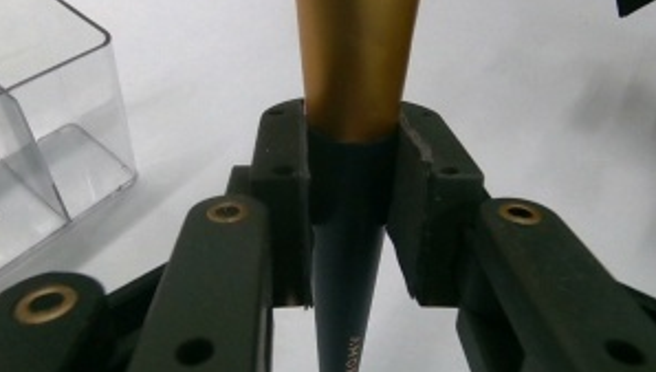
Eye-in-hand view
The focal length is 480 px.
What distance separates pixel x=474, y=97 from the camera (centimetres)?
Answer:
33.9
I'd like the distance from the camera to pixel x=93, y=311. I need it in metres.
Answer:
0.060
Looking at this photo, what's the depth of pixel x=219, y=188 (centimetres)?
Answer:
25.5
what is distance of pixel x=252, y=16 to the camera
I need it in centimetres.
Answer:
35.9
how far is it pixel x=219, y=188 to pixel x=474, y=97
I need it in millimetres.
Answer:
193
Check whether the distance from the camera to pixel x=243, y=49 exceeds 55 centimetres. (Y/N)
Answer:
N
